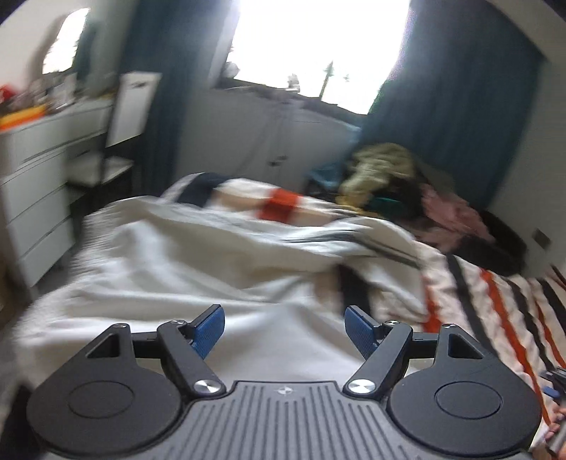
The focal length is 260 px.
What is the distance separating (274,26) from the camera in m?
1.42

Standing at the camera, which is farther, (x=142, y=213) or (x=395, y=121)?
(x=395, y=121)

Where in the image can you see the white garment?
[169,269]

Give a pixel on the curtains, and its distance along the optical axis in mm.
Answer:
[460,88], 1365 mm

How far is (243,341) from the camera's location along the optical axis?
1.166ft

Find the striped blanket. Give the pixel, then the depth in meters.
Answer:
(495, 311), 0.682 meters

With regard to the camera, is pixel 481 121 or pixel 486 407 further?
pixel 481 121

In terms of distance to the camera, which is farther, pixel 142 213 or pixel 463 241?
pixel 463 241

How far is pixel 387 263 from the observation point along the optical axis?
1.979 feet

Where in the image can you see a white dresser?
[42, 184]

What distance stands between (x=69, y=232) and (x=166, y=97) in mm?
1103

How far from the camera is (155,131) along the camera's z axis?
1573 millimetres

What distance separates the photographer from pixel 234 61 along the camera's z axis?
156.3 cm

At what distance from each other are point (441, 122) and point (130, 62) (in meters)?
2.32

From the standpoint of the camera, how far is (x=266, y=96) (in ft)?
5.25

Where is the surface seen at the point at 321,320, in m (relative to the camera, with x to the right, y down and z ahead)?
(0.055, 0.126, 0.430)

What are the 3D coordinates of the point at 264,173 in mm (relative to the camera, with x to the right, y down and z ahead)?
(-172, -508, 1815)

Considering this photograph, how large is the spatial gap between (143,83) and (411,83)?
163.4cm

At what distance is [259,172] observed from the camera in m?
1.81

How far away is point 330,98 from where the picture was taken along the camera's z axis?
1.71 m

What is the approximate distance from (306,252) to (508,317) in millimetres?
819
